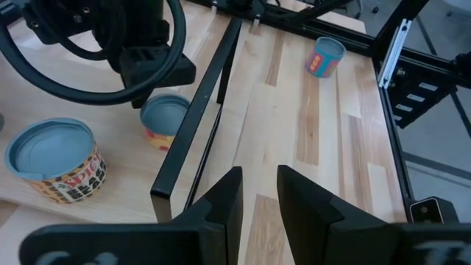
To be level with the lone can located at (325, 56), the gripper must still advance 40 cm.
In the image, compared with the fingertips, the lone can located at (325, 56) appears higher.
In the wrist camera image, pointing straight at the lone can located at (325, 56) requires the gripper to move up.
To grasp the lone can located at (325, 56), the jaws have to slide right.
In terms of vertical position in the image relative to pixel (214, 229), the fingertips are further up.
